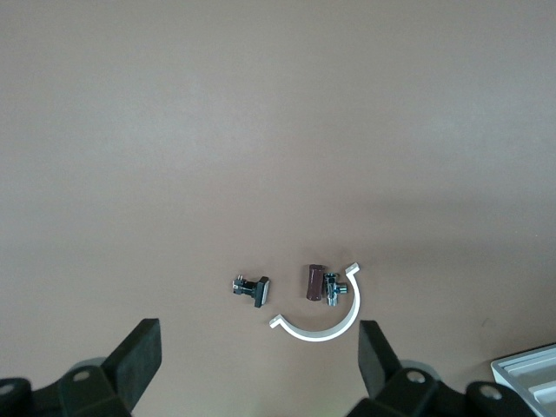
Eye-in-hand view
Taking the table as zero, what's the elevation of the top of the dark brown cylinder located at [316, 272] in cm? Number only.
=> 2.5
